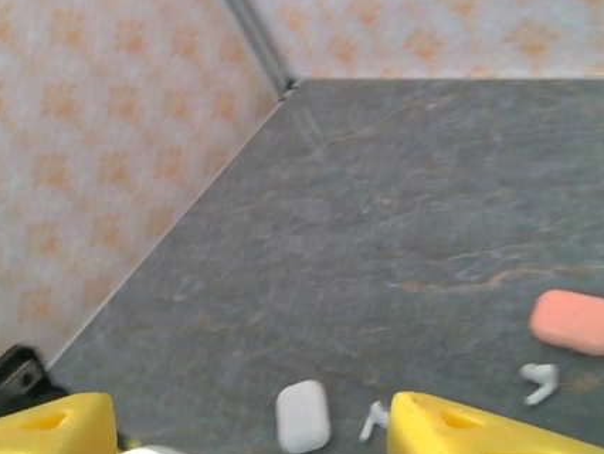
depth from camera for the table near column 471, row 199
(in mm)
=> approximately 578 mm
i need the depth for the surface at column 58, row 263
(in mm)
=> approximately 758 mm
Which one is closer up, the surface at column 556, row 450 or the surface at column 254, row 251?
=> the surface at column 556, row 450
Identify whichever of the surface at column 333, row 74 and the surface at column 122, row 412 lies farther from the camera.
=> the surface at column 333, row 74
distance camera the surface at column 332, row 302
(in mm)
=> approximately 562 mm
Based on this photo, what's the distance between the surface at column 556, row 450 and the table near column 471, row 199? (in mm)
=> approximately 526 mm
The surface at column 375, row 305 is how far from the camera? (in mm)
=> approximately 539 mm
